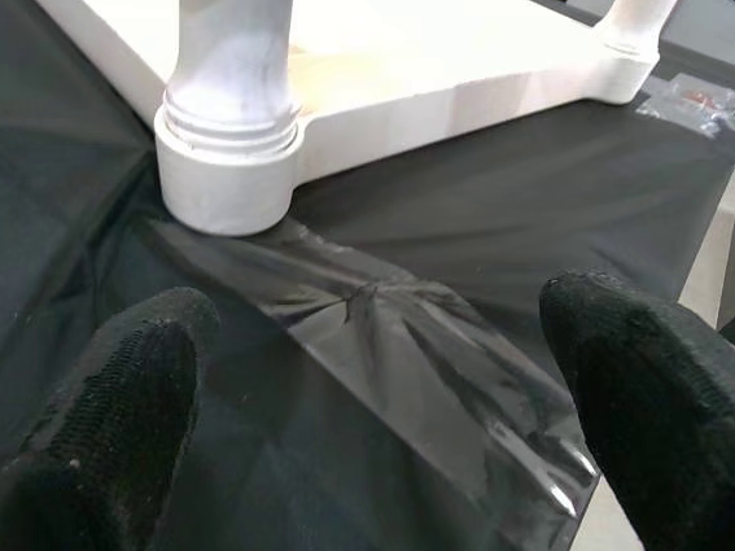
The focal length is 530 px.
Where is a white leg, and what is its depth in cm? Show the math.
Position in the image: (226, 121)
Edges: (166, 88), (287, 86)
Apparent span = √((287 − 166)² + (88 − 86)²) = 121 px
Physical span ≈ 4.6 cm
Depth = focal length × physical span ÷ apparent span = 530 × 4.6 ÷ 121 = 20.1 cm
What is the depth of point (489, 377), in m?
0.192
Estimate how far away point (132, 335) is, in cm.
7.8
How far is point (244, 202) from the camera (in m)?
0.212
